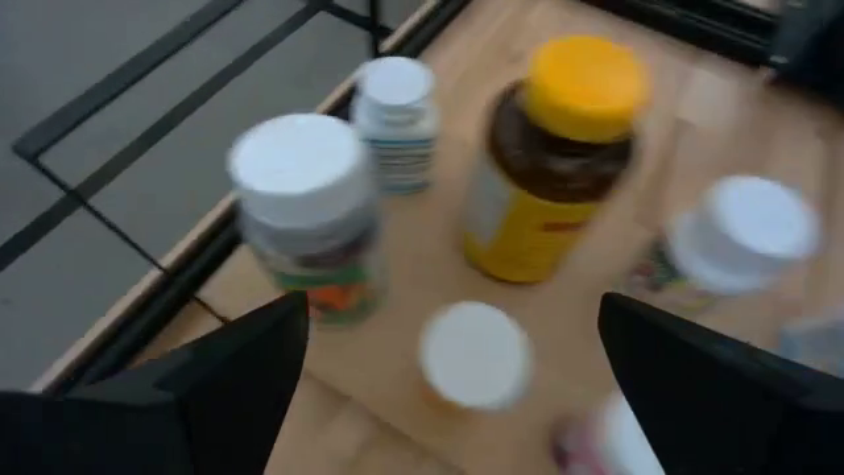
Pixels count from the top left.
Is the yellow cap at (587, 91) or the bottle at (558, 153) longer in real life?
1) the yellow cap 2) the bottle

2

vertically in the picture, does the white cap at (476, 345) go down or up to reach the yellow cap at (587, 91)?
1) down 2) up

2

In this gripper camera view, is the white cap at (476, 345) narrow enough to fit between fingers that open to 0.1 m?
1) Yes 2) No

1

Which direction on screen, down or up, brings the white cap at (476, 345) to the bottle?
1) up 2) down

1

